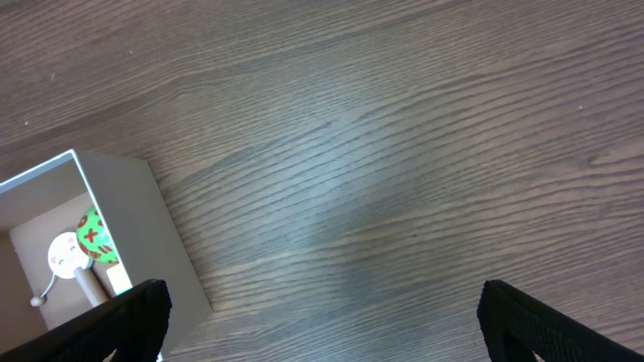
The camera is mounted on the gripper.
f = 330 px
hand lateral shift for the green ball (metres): 0.208 to the left
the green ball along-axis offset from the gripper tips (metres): 0.174
